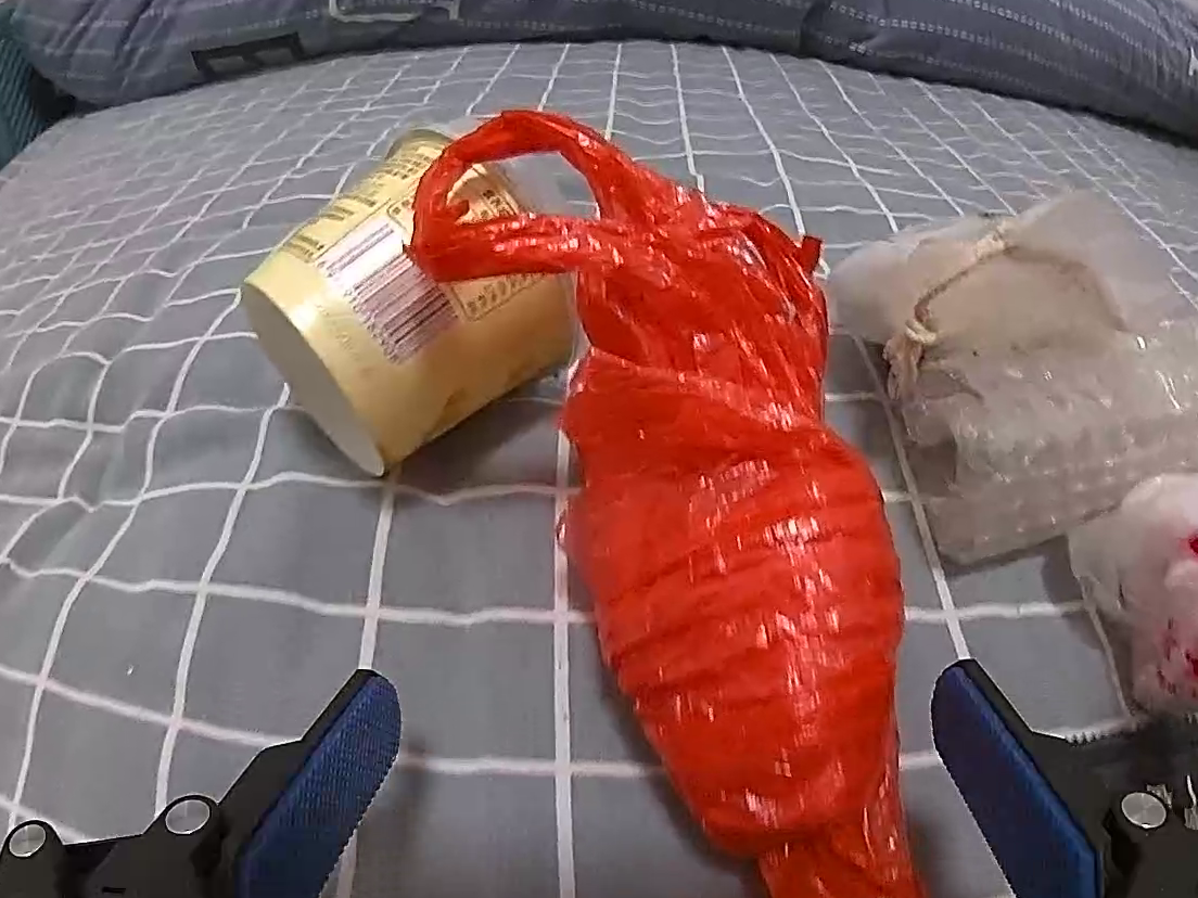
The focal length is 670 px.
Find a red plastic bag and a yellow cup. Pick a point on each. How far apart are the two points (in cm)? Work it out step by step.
Red plastic bag: pixel (733, 531), depth ~ 11.7 cm
Yellow cup: pixel (386, 325), depth ~ 13.5 cm
Offset across the image ~ 8.5 cm
Depth offset = 13.5 - 11.7 = 1.8 cm
Distance = sqrt(offset across the image**2 + depth offset**2) = sqrt(8.5**2 + 1.8**2) = 8.7 cm
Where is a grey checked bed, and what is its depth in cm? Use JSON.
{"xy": [125, 566], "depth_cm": 14.6}
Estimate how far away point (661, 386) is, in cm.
12.4
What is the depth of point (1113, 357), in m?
0.148
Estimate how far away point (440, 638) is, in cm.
14.9
